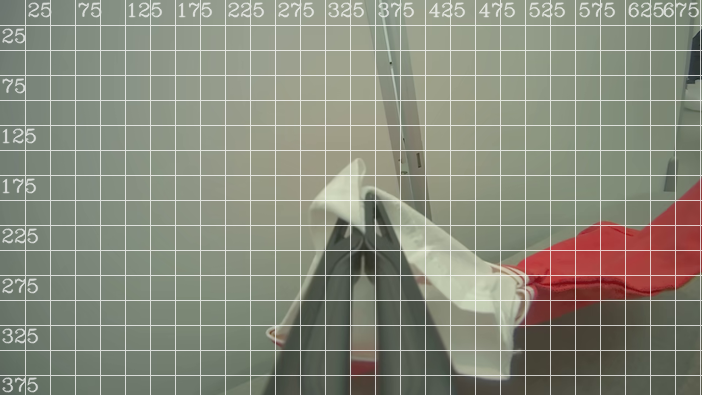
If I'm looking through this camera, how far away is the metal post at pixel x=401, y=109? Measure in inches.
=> It's 22.2 inches away.
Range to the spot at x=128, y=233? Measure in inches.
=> It's 18.2 inches away.
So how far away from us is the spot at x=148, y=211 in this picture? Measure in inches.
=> Its depth is about 18.3 inches.
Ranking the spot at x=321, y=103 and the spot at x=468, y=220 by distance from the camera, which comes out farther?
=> I'd go with the spot at x=468, y=220.
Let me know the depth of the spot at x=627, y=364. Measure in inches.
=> About 9.5 inches from the camera.
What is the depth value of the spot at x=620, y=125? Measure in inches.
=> It's about 30.1 inches away.
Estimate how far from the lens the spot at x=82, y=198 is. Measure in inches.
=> 16.8 inches or so.
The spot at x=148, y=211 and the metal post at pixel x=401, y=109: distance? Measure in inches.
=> Estimated: 20.4 inches.
